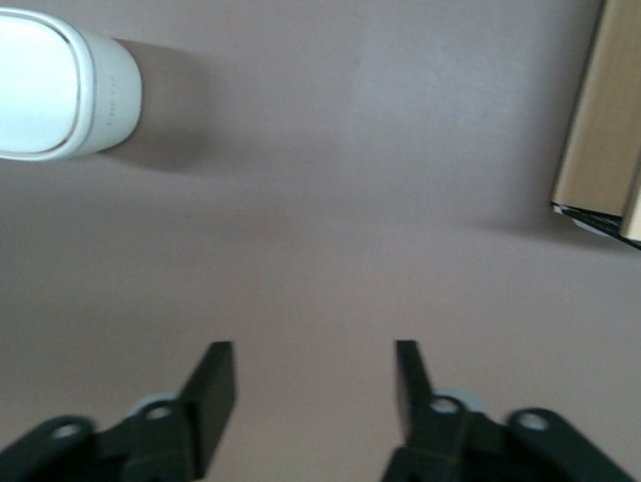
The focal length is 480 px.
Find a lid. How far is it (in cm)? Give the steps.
Position in the image: (14, 69)
Edges: (14, 12), (14, 153)
Size in pixels = 153 - 12 = 141 px
Real size ≈ 11.9 cm
Distance from the camera = focal length · real size / size in pixels = 480 · 11.9 / 141 = 40.5 cm
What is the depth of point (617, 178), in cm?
53.0
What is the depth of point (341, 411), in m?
0.603
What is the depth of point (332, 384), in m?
0.597
